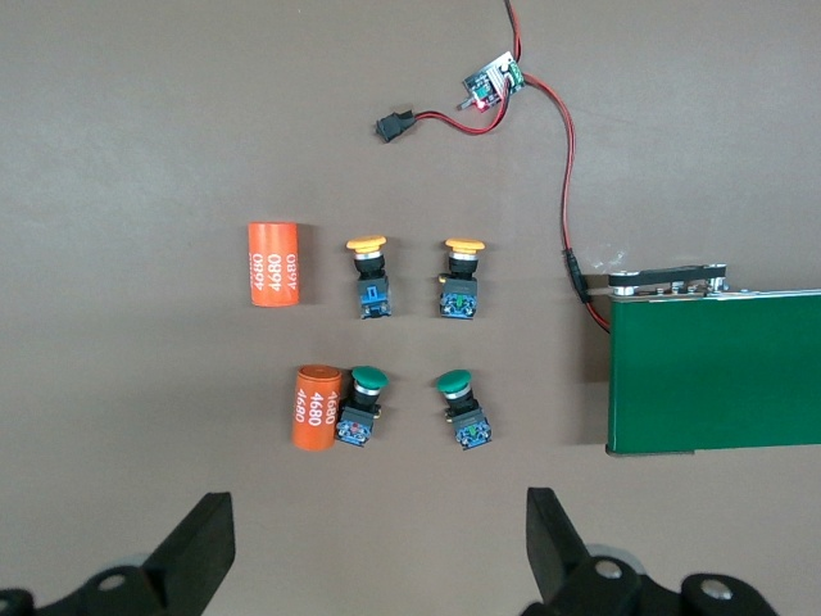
With respect to the green button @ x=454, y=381, the fingertips show up on the left side of the frame.
To line up with the gripper, the small circuit board @ x=485, y=86 must be moved to the left in this image.
To avoid the yellow cap @ x=366, y=244, the gripper should sidestep right.
In image terms, the vertical direction the green button must move to reach the small circuit board @ x=485, y=86 is up.
In image terms, the vertical direction the yellow cap @ x=366, y=244 must move to reach the green button is down.
